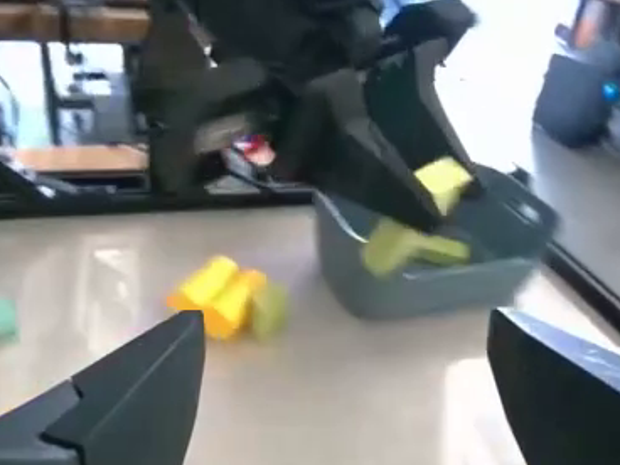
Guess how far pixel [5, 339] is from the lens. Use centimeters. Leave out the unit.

39.7

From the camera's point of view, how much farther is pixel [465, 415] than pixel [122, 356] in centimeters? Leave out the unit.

23.2

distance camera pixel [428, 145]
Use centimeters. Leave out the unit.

25.7

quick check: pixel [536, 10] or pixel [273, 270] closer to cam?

pixel [273, 270]

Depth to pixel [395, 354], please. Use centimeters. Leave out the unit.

42.1

